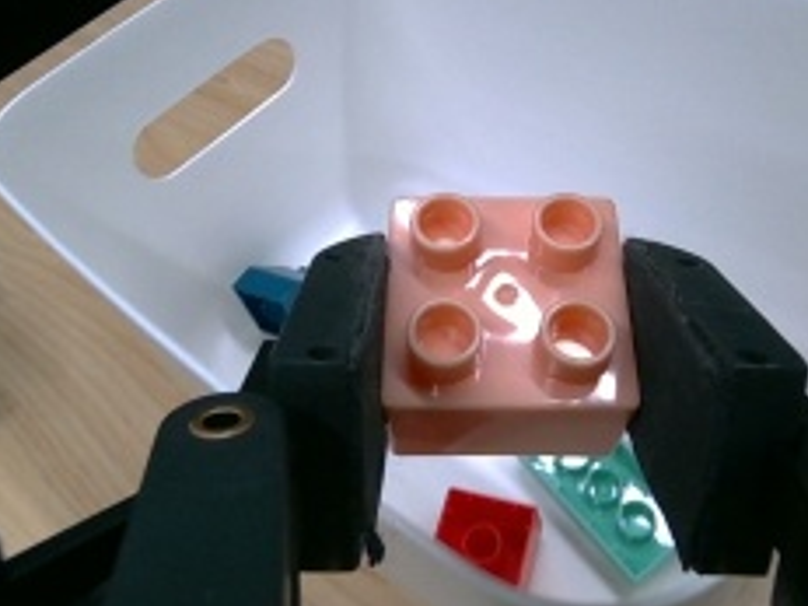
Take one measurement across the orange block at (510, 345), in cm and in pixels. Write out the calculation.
Physical size ≈ 3.8 cm
Opposite edges: (510, 197), (510, 453)
Size in pixels = 453 − 197 = 256 px
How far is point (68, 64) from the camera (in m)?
0.260
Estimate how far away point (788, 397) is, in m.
0.073
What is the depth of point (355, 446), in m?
0.077
